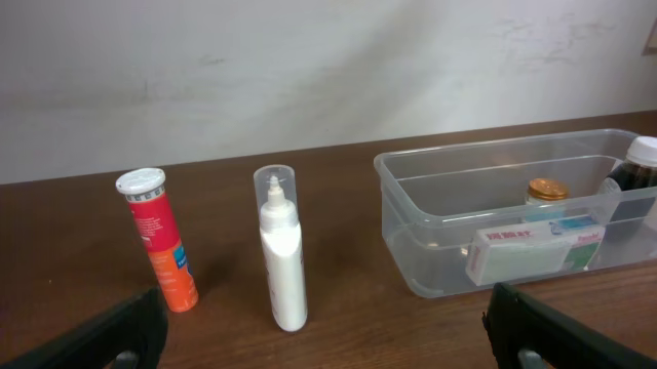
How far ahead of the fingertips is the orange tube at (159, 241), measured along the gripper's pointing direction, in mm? Roughly 153mm.
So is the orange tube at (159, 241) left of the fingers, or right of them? Left, I think.
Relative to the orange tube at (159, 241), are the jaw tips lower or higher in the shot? In the shot, the jaw tips appear lower than the orange tube at (159, 241).
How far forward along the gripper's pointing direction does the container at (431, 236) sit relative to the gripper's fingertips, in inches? 6.0in ahead.
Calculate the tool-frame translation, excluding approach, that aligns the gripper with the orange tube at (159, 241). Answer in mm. It's 139mm left and 89mm down in the gripper's frame.
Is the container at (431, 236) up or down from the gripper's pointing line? In the gripper's own frame, pointing straight at the container at (431, 236) requires the gripper to move down.
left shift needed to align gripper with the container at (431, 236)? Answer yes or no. No
